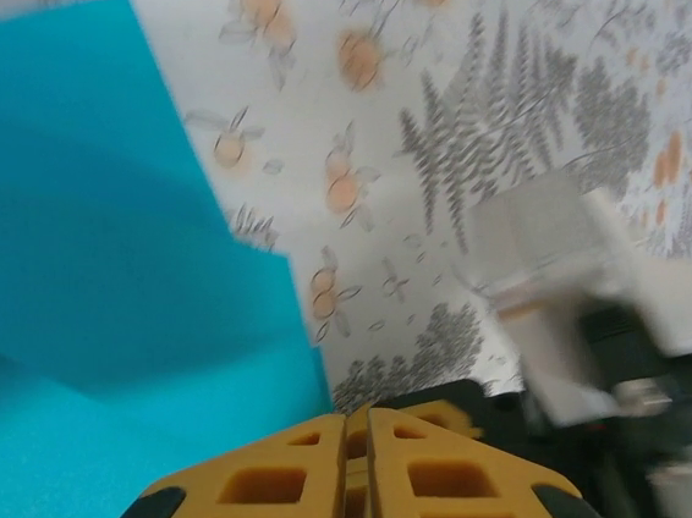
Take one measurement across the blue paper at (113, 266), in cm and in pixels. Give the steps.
Real size ≈ 10.9 cm
Endpoints: (29, 16), (179, 460)
Size in the image = √((179 - 29)² + (460 - 16)²) = 469 px
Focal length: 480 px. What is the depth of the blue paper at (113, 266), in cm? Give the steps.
Distance = focal length × real size / size in the image = 480 × 10.9 / 469 = 11.2 cm
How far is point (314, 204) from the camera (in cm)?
15.1
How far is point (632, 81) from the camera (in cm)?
33.4
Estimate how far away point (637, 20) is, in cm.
33.0
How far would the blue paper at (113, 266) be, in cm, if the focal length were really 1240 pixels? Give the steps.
Distance = focal length × real size / size in the image = 1240 × 10.9 / 469 = 28.8 cm
